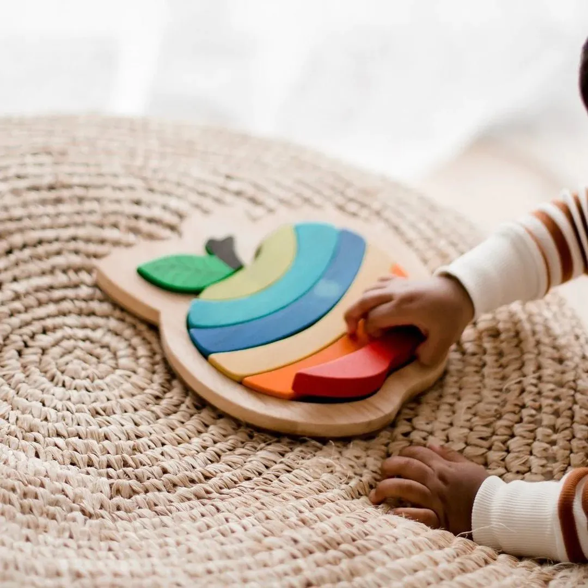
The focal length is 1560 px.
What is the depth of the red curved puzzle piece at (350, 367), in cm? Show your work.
Edge pixels: (296, 395), (422, 339)
Actual size ≈ 9.8 cm
Size in pixels = sqrt((422 - 296)^2 + (395 - 339)^2) = 138 px
Distance from the camera = focal length * actual size / size in pixels = 1560 * 9.8 / 138 = 110.8 cm
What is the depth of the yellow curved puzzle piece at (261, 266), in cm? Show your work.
Edge pixels: (205, 299), (292, 226)
Actual size ≈ 8.7 cm
Size in pixels = sqrt((292 - 205)^2 + (299 - 226)^2) = 114 px
Distance from the camera = focal length * actual size / size in pixels = 1560 * 8.7 / 114 = 119.1 cm
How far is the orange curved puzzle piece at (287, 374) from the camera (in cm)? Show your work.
Edge pixels: (252, 389), (366, 335)
Actual size ≈ 9.0 cm
Size in pixels = sqrt((366 - 252)^2 + (389 - 335)^2) = 126 px
Distance from the camera = focal length * actual size / size in pixels = 1560 * 9.0 / 126 = 111.4 cm
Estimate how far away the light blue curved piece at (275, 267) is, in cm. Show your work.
Edge pixels: (199, 328), (325, 223)
Actual size ≈ 12.3 cm
Size in pixels = sqrt((325 - 199)^2 + (328 - 223)^2) = 164 px
Distance from the camera = focal length * actual size / size in pixels = 1560 * 12.3 / 164 = 117.0 cm
